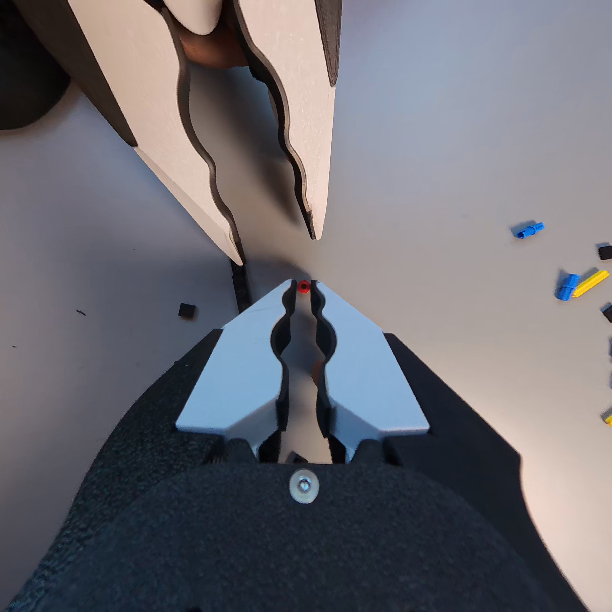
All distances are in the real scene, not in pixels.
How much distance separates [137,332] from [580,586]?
294 mm

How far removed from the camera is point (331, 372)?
7.9 cm

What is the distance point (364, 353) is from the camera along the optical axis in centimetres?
8.6

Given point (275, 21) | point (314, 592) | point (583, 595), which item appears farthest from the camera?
point (583, 595)

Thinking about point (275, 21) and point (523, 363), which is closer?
point (275, 21)

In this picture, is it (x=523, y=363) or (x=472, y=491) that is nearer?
(x=472, y=491)

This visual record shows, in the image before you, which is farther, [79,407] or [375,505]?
[79,407]

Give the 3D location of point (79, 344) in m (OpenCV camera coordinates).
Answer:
(-0.139, 0.024, 0.158)

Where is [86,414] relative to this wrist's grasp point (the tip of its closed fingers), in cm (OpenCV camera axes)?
(-13.3, 8.0, 0.3)

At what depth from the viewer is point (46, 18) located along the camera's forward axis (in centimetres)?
7.4

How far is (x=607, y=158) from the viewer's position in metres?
0.157

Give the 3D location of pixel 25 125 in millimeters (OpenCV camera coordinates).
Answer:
(-179, -115, 164)

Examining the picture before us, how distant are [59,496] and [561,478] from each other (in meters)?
0.294

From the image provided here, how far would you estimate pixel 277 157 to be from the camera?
0.531ft

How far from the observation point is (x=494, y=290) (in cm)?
15.5

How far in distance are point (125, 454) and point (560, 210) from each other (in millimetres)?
237

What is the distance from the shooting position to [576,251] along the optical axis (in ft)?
0.507

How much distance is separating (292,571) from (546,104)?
255 mm

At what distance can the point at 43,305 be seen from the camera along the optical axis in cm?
15.9

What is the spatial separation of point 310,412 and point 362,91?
202 mm

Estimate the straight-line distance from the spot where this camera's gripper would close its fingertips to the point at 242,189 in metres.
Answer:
0.072

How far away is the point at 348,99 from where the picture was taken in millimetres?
163

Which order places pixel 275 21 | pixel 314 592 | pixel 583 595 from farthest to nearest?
1. pixel 583 595
2. pixel 275 21
3. pixel 314 592

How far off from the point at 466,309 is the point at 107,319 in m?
0.219

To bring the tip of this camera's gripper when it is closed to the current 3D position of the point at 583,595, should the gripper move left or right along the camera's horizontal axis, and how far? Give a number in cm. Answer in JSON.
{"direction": "right", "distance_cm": 15.6}

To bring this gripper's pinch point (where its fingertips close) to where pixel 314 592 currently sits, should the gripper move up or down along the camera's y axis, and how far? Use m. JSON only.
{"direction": "down", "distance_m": 0.057}

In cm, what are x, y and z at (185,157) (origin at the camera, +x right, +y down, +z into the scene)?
(-4.7, -5.8, 10.0)
